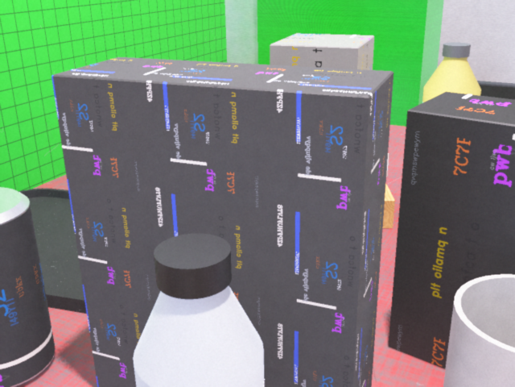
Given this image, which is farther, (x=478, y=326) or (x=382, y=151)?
(x=478, y=326)

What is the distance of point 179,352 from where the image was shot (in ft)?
0.73

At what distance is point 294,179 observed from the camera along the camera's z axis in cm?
27.3

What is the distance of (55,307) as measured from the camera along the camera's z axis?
474mm

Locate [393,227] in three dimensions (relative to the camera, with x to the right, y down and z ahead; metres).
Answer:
(0.141, 0.035, 0.605)

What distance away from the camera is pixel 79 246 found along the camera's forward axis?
0.34m

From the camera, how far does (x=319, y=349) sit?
0.30 meters

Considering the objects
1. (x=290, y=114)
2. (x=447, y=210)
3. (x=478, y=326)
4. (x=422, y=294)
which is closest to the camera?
(x=290, y=114)

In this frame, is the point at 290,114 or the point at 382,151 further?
the point at 382,151

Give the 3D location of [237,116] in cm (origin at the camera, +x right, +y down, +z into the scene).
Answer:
(-0.9, -3.6, 27.3)

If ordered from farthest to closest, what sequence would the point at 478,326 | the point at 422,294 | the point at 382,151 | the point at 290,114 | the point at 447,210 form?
the point at 422,294
the point at 447,210
the point at 478,326
the point at 382,151
the point at 290,114

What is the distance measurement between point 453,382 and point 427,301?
99mm

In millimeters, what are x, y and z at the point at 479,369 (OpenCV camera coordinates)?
(104, 82, 272)

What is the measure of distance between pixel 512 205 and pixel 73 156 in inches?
9.78

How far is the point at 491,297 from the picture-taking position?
319mm

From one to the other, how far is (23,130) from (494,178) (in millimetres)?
556

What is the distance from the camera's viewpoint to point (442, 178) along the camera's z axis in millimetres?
355

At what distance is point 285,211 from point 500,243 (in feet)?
0.48

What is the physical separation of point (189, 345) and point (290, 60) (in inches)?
11.37

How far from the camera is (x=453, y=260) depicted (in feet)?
1.21

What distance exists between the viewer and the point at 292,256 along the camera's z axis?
11.38 inches

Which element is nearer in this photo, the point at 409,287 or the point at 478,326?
the point at 478,326

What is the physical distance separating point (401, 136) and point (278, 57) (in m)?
0.49
